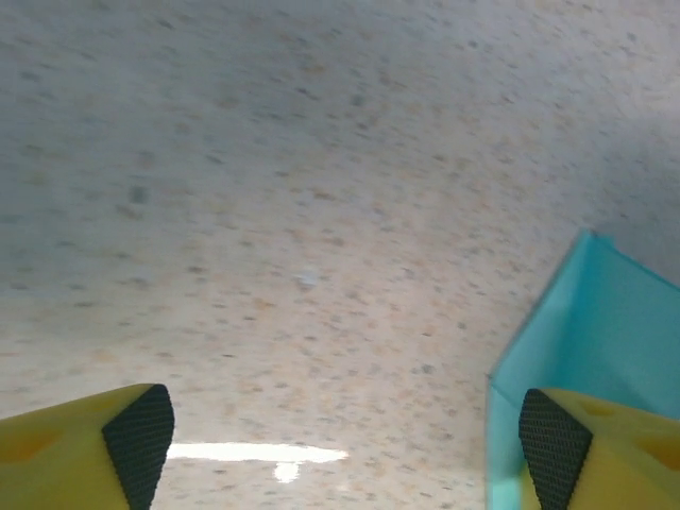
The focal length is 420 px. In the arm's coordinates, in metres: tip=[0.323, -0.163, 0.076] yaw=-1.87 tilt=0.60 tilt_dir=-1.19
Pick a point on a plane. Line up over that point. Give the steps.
Plane: at (584, 352)
Going straight down, the gripper lands at: (262, 330)
Offset right in the image ≈ 0.165 m
Offset up in the image ≈ -0.030 m
Image right, in the arm's axes = (cos(yaw), sin(yaw)) = (cos(-1.87), sin(-1.87)) = (-0.295, -0.956)
Image up, in the arm's axes = (-sin(yaw), cos(yaw)) = (0.956, -0.295)
Move = offset right * image right + offset up * image up = 0.165 * (-0.295, -0.956) + (-0.030) * (0.956, -0.295) = (-0.077, -0.149) m
Goal = tip + move = (0.323, -0.163) + (-0.077, -0.149) = (0.246, -0.312) m
Length of the move = sqrt((-0.077)^2 + (-0.149)^2) = 0.168 m
Already lined up (within 0.02 m)? 0.168 >= 0.02, so no
